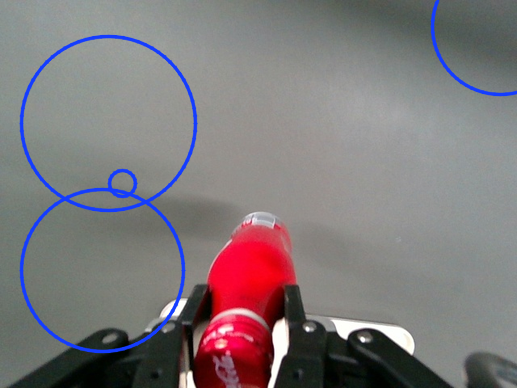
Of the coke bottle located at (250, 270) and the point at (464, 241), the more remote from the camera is the point at (464, 241).
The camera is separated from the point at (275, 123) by 38.1 centimetres.
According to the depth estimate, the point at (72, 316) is 42.2 centimetres from the camera.
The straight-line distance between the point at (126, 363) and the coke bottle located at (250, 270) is 6.9 centimetres.
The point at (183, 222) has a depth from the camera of 40.3 centimetres.
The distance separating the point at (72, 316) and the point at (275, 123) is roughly 37.7 centimetres.
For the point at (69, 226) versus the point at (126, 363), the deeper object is the point at (69, 226).
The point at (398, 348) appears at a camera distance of 9.4 centimetres.
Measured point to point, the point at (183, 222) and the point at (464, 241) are 39.1 centimetres apart.
